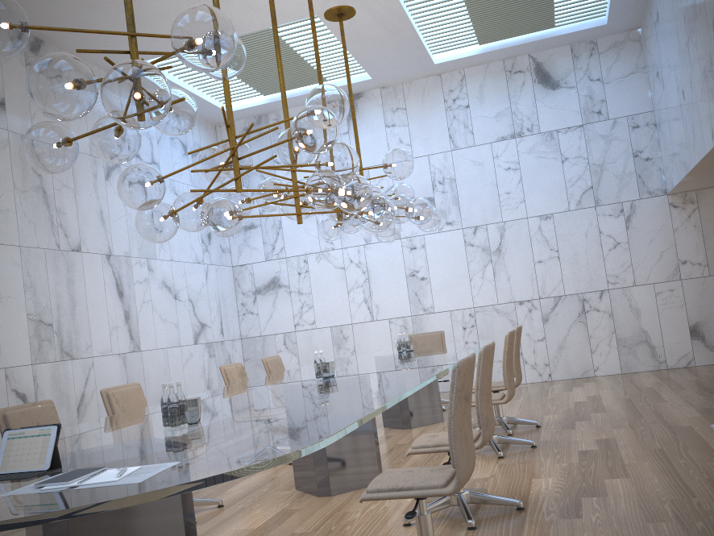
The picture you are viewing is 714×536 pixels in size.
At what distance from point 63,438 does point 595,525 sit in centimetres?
278

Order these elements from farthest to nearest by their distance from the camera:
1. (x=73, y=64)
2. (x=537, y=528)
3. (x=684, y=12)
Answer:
(x=684, y=12) → (x=537, y=528) → (x=73, y=64)

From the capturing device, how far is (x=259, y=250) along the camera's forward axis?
12.2 m

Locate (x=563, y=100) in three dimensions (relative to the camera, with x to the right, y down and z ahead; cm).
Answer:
(313, -254, 1088)

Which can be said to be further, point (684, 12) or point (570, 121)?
point (570, 121)

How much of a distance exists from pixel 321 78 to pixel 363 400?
400cm

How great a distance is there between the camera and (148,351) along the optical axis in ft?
31.1

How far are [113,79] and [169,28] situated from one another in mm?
6205

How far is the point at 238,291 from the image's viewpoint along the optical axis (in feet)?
40.2

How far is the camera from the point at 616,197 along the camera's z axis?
34.8 feet

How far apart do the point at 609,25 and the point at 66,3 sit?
726 centimetres

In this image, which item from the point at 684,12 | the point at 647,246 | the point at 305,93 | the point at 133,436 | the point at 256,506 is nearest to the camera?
the point at 133,436

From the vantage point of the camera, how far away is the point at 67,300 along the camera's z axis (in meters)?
8.10

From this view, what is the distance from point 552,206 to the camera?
427 inches

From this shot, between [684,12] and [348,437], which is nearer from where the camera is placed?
[348,437]

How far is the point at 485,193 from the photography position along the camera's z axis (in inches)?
439

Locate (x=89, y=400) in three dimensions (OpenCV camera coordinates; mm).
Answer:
(-3084, 1521, 8190)

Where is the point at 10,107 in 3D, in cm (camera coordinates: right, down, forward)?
(-373, -173, 771)

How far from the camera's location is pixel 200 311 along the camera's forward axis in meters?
11.0

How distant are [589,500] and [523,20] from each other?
7.60 metres

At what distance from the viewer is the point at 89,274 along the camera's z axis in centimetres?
856

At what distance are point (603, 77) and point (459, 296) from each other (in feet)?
12.8
